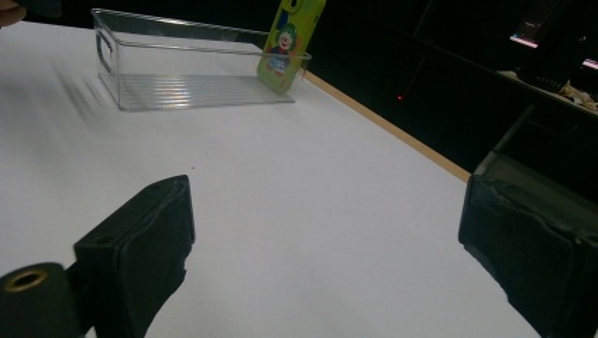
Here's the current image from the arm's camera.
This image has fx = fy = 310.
- sensor-to-surface at (169, 200) distance: 7.7 cm
- camera proximity the surface at (442, 159) vs the surface at (68, 51): the surface at (68, 51)
- the surface at (543, 179) observed depth: 143.7 cm
- depth reading for the surface at (162, 311): 17.3 cm
- range delta the surface at (250, 186) minus the surface at (473, 235): 19.8 cm
